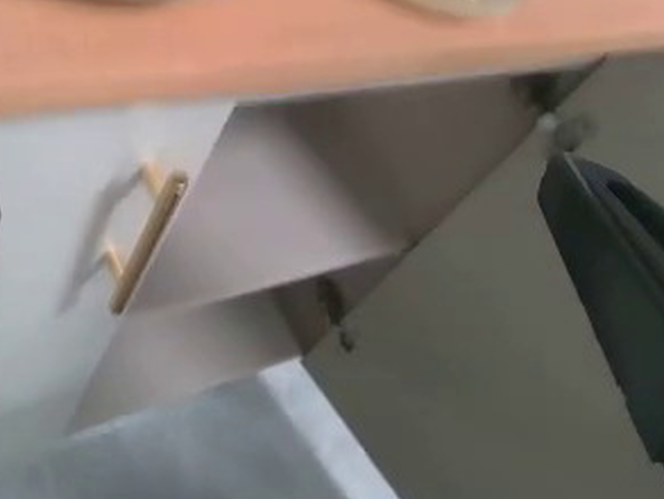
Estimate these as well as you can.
> In this picture, how far from the camera is the spot at pixel (x=270, y=438)?
A: 1104 millimetres
B: 629 millimetres
C: 358 millimetres
A
> Find how much deeper the spot at pixel (x=551, y=395) is than the spot at pixel (x=105, y=259) in this image.
A: 188 millimetres
B: 497 millimetres
C: 116 millimetres
D: 306 millimetres
D
> the depth at the spot at pixel (x=542, y=457)?
A: 795 millimetres
B: 386 millimetres
A
> Please report the distance between the lens and the spot at pixel (x=490, y=388).
A: 806 millimetres
B: 1462 millimetres
A
> Straight-line distance, the spot at pixel (x=105, y=259) to the spot at pixel (x=574, y=21)?
A: 321 millimetres
B: 173 millimetres
C: 594 millimetres
A
> Need to know the nearer one: the spot at pixel (x=452, y=318) or the spot at pixel (x=574, y=21).
A: the spot at pixel (x=574, y=21)
B: the spot at pixel (x=452, y=318)
A
> Estimate the real-world distance between the spot at pixel (x=490, y=388) and the spot at pixel (x=452, y=318).
A: 82 millimetres
B: 378 millimetres
C: 176 millimetres
A
